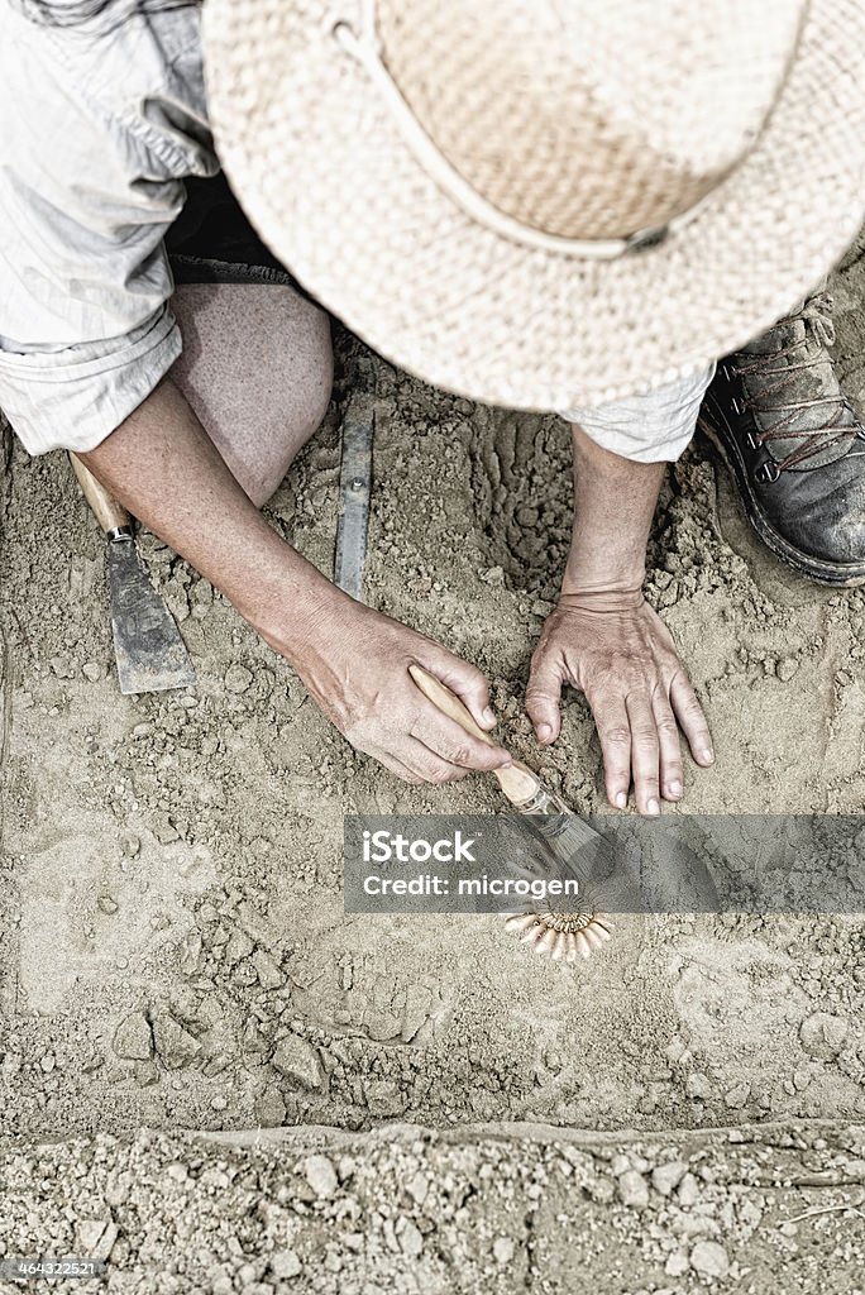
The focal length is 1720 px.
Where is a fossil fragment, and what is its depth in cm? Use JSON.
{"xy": [562, 932], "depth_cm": 105.6}
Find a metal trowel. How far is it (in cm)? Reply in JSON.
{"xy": [137, 602], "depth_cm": 113.5}
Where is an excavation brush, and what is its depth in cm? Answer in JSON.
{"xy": [552, 847], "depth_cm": 107.3}
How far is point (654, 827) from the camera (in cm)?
108.8
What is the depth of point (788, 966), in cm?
105.6
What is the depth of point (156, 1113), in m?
1.02
